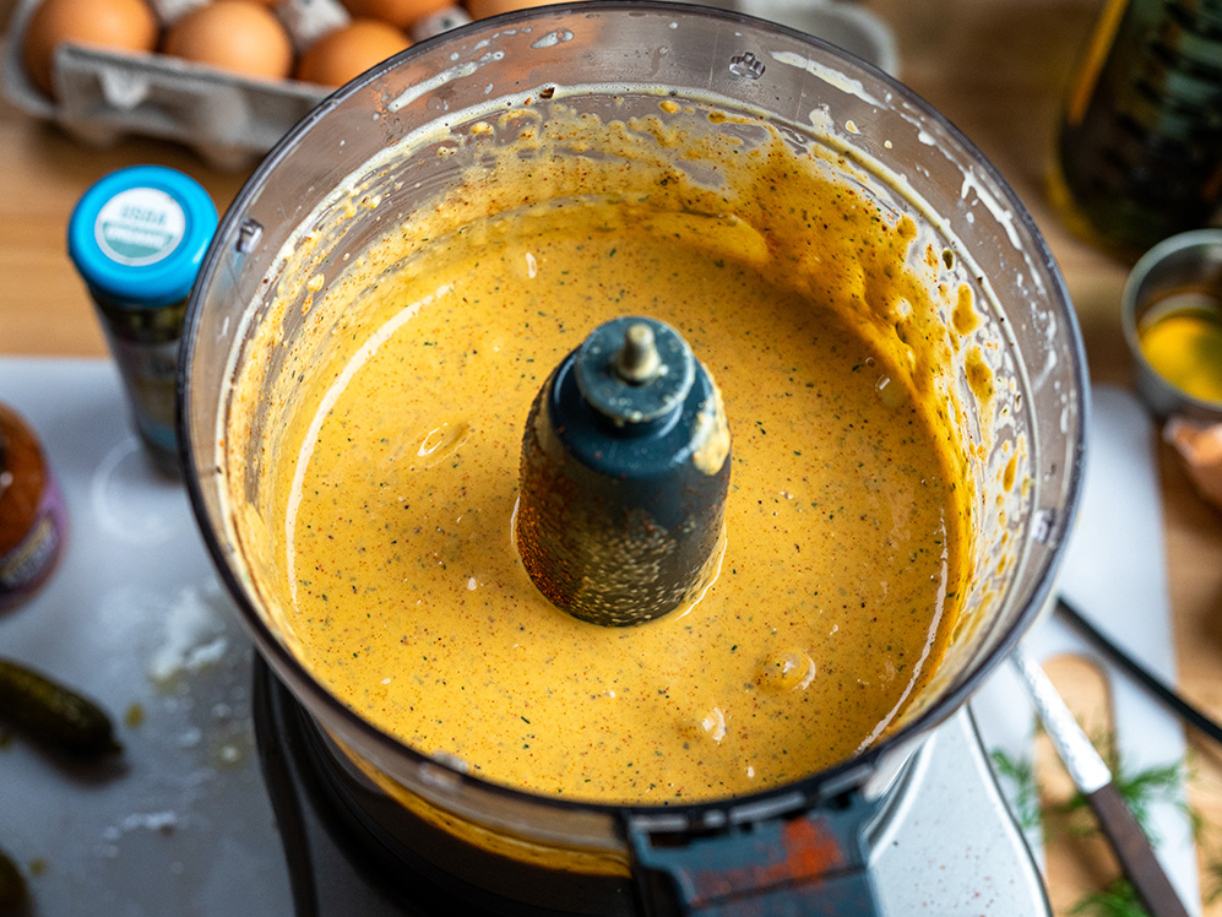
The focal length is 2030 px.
- Let me know the depth of the point at (x=783, y=171).
- approx. 56.4 centimeters
- Less than 33 centimeters from the camera: is that where the point at (x=800, y=613) is?
- no
- Which is nearest the camera out of the brown egg near (x=351, y=52) and the point at (x=307, y=628)?
- the point at (x=307, y=628)
- Find the distance between the point at (x=497, y=395) and the camera.
- approx. 55.4 centimeters
- Distance from the point at (x=307, y=628) to the brown egg near (x=351, y=52)?
- approx. 26.2 centimeters
- How much distance lies between the point at (x=497, y=395) and the point at (x=800, y=613), point to point?
- approx. 10.2 centimeters
